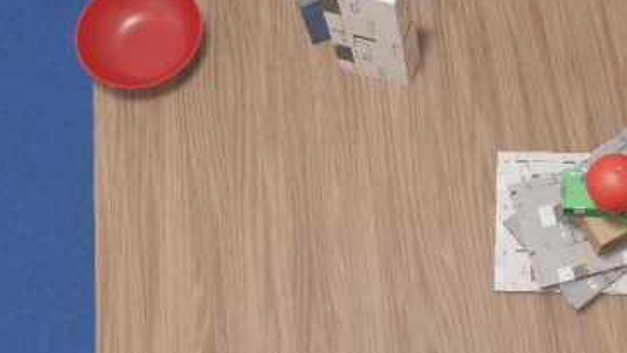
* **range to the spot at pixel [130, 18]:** 1.324 meters.
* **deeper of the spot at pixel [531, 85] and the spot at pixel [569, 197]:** The spot at pixel [531, 85].
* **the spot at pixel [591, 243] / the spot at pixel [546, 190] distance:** 0.082 meters.
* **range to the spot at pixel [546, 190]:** 1.121 meters.
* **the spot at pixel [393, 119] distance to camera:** 1.222 meters.
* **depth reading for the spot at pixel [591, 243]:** 1.080 meters.
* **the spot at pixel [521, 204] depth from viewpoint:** 1.121 meters.
